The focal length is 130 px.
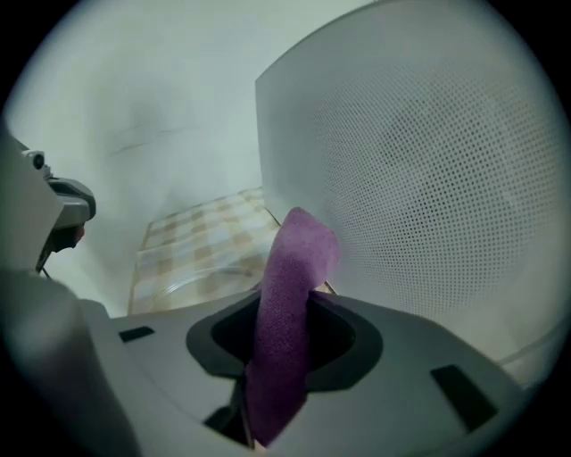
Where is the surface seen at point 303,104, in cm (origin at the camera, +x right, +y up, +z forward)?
(1.7, 10.9, 9.6)

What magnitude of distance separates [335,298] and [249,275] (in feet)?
0.420

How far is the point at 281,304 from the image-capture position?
0.242ft

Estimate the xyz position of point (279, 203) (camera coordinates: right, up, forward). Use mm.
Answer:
(-9, 37, 220)

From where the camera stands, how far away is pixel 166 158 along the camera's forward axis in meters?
0.309

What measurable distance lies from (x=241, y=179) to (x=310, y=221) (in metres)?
0.451

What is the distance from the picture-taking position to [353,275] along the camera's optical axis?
11.0 centimetres

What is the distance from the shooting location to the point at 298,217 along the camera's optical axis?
119mm

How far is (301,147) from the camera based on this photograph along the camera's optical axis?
0.123 m

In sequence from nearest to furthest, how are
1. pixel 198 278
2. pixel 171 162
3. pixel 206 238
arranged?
pixel 198 278 < pixel 206 238 < pixel 171 162

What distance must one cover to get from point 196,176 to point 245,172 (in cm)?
17.7

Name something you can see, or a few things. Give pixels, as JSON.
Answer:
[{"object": "glass turntable plate", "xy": [188, 274]}]

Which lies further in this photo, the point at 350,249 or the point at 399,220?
the point at 350,249

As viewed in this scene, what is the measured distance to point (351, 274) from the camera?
11.3 centimetres

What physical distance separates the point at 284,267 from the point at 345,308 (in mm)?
46

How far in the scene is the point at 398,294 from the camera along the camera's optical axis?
0.232 ft

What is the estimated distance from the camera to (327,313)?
0.065 meters

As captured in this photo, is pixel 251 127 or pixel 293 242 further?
pixel 251 127
